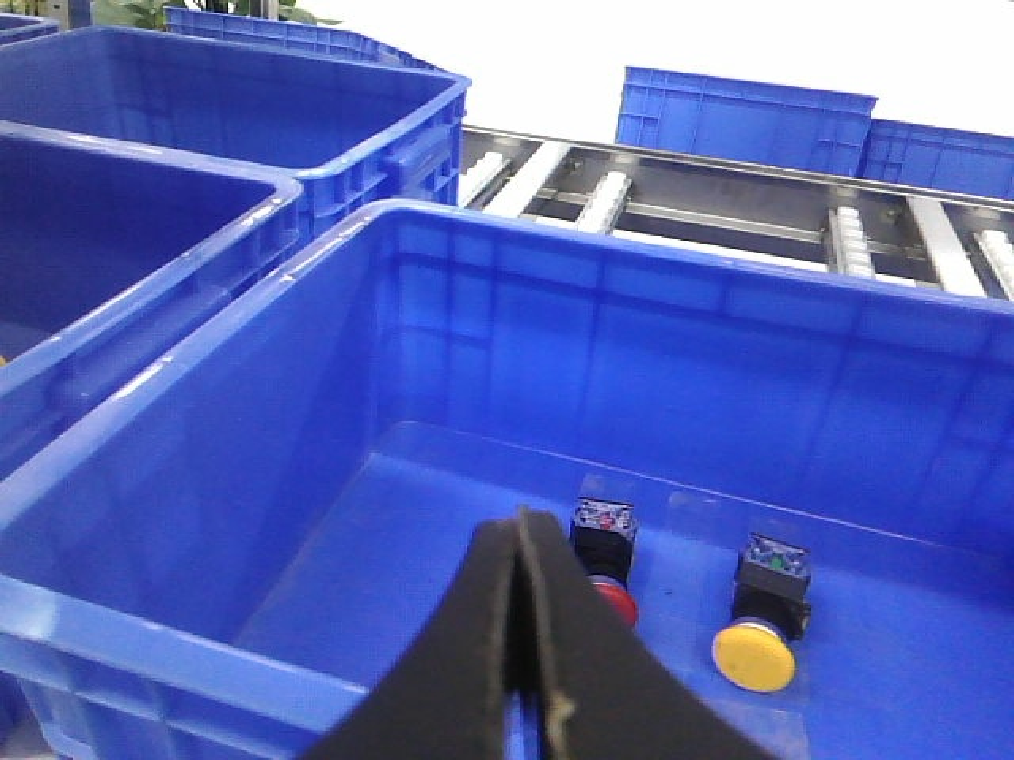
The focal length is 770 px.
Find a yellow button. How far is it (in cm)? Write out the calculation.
Position in the image: (751, 656)
Endpoints: (713, 657), (792, 657)
Apparent size = 792 - 713 = 79 px
Physical size ≈ 3.6 cm
Distance = focal length × physical size / apparent size = 770 × 3.6 / 79 = 35.1 cm
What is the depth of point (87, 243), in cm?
52.5
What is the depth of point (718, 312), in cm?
42.2
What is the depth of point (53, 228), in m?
0.526
